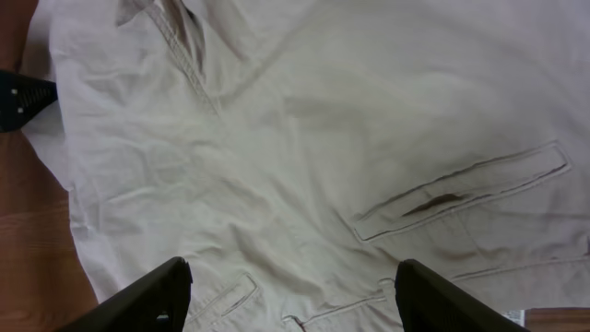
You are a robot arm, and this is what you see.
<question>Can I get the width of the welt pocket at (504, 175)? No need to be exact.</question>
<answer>I'd say 0.03 m.</answer>
